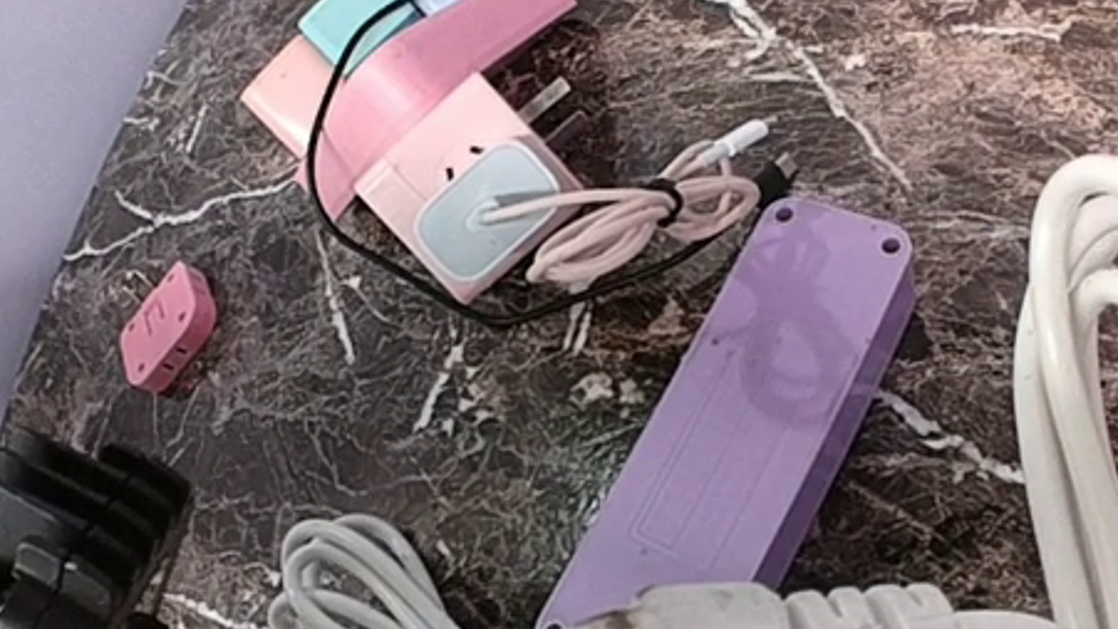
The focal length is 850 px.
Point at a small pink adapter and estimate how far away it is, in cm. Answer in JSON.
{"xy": [169, 328], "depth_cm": 41.6}
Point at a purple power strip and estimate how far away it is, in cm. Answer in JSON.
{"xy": [727, 476], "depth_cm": 23.2}
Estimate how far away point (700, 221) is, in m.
0.236
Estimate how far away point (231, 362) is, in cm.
40.5
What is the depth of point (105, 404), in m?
0.460
